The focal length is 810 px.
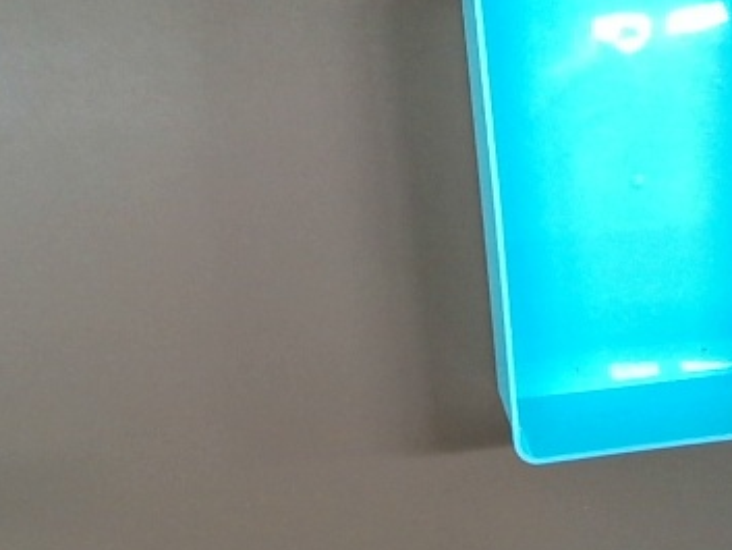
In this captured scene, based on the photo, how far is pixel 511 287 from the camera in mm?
593

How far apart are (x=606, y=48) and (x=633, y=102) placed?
0.042 metres

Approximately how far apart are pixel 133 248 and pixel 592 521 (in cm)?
40.5

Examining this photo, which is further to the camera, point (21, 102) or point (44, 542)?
point (44, 542)

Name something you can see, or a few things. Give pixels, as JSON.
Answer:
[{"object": "empty cyan bin", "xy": [486, 171]}]

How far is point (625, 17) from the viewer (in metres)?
0.569

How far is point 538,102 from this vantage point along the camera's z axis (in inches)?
22.66

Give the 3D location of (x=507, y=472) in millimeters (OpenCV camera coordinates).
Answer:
(107, 151, 612)

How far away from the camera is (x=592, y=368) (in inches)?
23.76

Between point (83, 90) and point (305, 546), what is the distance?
0.378 metres

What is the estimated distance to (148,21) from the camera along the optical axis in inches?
22.04

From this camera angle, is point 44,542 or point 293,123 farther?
point 44,542

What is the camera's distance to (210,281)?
58.6cm

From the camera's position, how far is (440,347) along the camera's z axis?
1.960ft

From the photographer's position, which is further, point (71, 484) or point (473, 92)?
point (71, 484)

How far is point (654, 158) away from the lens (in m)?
0.584

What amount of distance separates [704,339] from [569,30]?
247 millimetres

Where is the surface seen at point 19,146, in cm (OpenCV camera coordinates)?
(-24.9, -9.2, 56.8)
